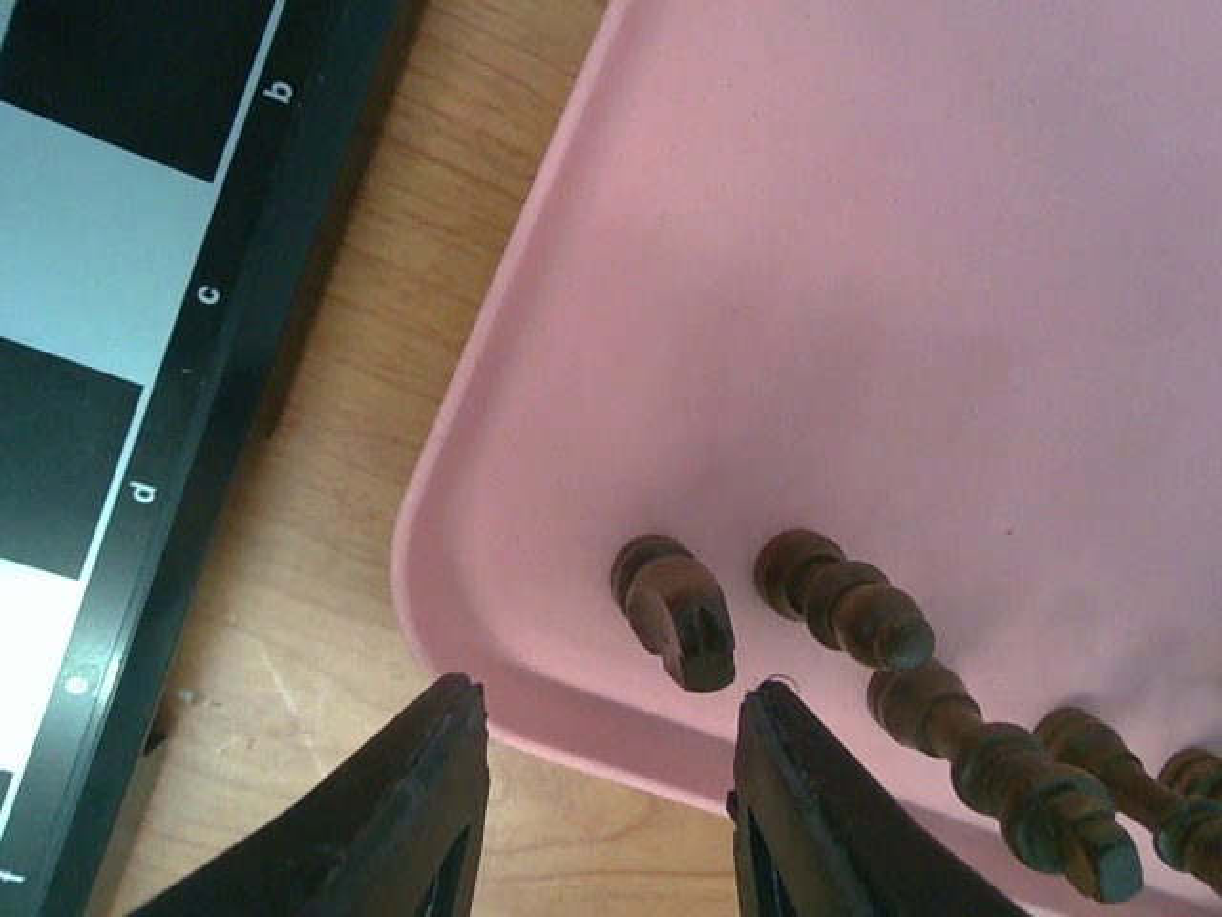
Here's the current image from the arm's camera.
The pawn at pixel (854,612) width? 1.4cm
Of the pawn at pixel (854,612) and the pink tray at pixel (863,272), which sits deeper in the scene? the pink tray
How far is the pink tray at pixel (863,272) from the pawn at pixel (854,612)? 6.6cm
